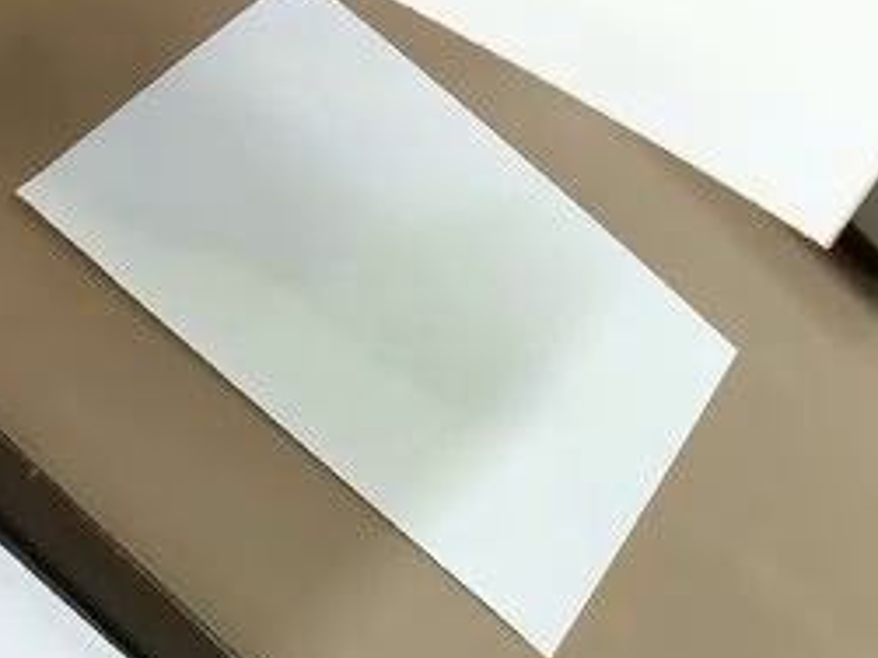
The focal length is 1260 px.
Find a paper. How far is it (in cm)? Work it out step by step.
Pixel: (295, 201)
Edge pixels: (161, 80), (642, 503)
Apparent size = √((642 - 161)² + (503 - 80)²) = 641 px
Real size ≈ 29.1 cm
Distance = focal length · real size / apparent size = 1260 · 29.1 / 641 = 57.2 cm
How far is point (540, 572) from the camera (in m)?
0.53
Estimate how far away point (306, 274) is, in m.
0.54
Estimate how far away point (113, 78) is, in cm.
54.3
